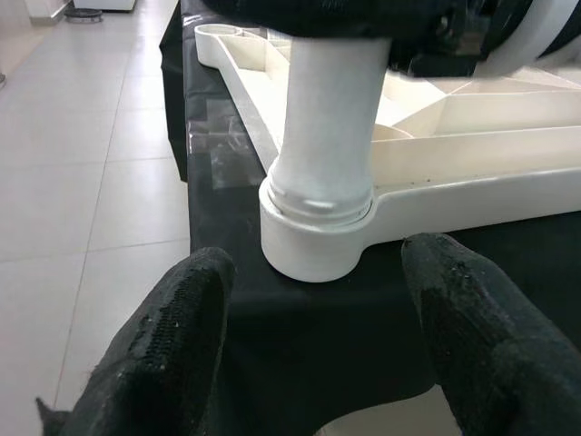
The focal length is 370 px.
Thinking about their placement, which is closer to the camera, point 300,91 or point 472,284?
point 472,284

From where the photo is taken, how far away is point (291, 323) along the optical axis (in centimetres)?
19.7

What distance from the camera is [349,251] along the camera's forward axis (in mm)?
189

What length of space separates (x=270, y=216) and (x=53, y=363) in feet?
2.847

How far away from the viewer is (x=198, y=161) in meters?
0.301

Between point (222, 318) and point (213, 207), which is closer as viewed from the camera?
point (222, 318)

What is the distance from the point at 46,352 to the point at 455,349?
98.5 centimetres

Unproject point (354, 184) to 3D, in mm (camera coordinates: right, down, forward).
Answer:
(29, -14, 171)

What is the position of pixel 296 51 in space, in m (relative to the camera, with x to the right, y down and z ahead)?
(0.001, -0.063, 0.140)

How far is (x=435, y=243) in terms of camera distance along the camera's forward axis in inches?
3.47

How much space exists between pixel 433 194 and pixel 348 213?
5.7cm

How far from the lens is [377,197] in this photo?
189 mm

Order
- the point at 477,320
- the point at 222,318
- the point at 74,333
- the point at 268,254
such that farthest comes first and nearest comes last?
the point at 74,333 → the point at 268,254 → the point at 222,318 → the point at 477,320

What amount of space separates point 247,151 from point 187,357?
268 millimetres

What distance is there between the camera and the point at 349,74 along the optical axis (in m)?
0.135

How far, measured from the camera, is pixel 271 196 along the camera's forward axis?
7.23 inches

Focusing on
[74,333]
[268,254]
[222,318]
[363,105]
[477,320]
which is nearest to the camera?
[477,320]

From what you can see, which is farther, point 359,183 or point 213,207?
point 213,207

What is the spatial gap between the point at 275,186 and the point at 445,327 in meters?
0.118

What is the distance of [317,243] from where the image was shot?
0.589ft

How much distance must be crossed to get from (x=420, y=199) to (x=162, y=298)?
0.159 metres

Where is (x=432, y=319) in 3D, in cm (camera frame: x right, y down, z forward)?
(3.0, 2.3, 7.9)

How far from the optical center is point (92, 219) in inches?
43.20
